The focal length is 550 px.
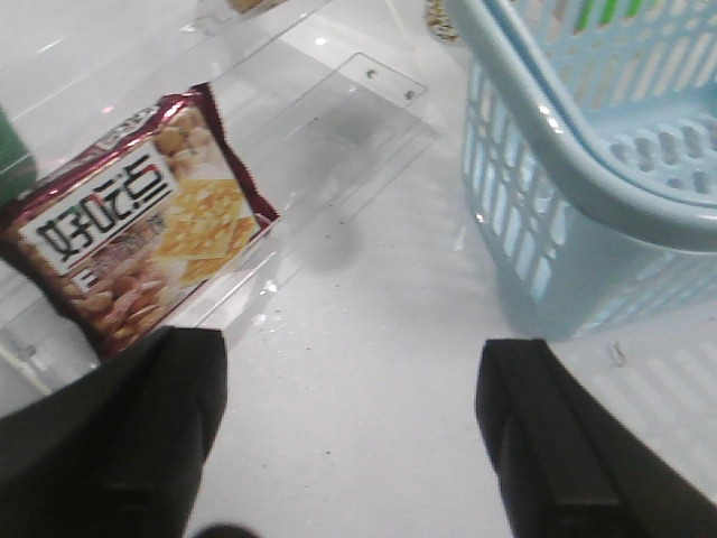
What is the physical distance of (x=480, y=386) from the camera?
4.44 inches

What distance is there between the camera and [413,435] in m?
0.337

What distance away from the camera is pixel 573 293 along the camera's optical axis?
304mm

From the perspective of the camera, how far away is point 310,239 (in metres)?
0.419

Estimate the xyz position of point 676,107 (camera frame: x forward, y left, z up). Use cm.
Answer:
(46.5, -26.6, 11.5)

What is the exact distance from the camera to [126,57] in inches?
21.43

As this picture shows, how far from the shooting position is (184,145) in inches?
12.84

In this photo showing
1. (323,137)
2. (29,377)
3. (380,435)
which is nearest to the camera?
(380,435)

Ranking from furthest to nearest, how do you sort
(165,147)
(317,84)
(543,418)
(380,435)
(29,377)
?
(317,84), (29,377), (380,435), (165,147), (543,418)

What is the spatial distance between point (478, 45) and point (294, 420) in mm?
241

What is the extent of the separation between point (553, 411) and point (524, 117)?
0.175 meters

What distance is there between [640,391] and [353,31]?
0.414m

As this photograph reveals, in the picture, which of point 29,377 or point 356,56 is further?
point 356,56

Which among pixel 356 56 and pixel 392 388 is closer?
pixel 392 388

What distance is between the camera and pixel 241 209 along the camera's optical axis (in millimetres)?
375

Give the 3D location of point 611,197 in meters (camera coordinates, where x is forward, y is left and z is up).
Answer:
(0.207, -0.094, 0.017)

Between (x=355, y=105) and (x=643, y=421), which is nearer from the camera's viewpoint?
(x=643, y=421)

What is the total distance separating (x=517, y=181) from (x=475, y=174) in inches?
3.05

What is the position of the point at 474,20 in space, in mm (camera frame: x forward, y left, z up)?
(265, -55, 107)

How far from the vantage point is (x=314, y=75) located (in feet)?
1.716

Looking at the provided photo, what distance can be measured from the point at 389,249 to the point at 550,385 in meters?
0.318

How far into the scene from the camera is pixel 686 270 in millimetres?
284

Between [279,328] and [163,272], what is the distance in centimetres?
8.6
